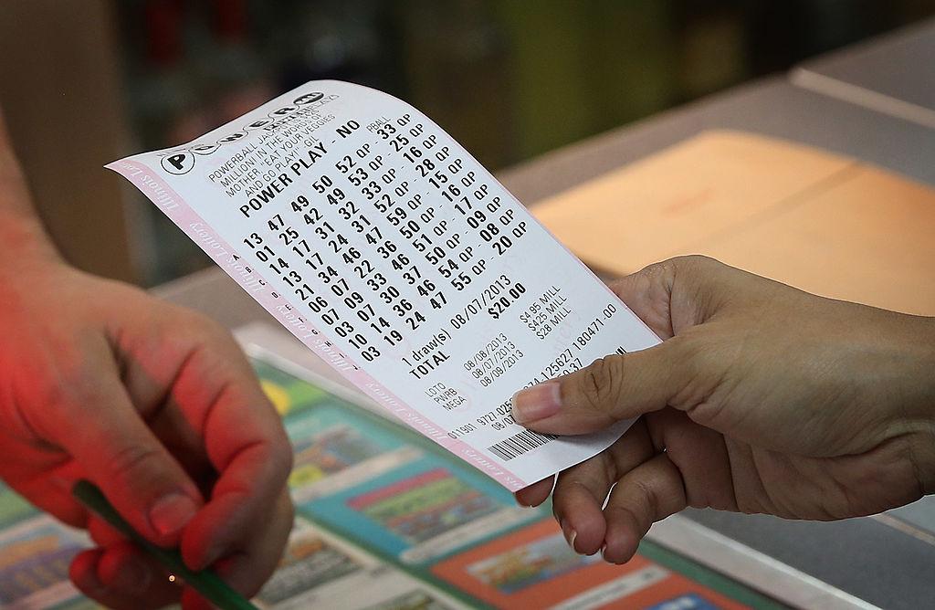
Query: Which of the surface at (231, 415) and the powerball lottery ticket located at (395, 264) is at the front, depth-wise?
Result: The nearer one is the powerball lottery ticket located at (395, 264).
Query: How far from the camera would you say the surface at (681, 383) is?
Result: The depth is 58.1 cm.
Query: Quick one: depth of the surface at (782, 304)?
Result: I'd estimate 60.0 cm.
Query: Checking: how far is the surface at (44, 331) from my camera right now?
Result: Roughly 67.9 cm from the viewpoint.
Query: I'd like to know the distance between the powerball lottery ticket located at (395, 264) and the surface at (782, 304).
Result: About 12.2 cm.
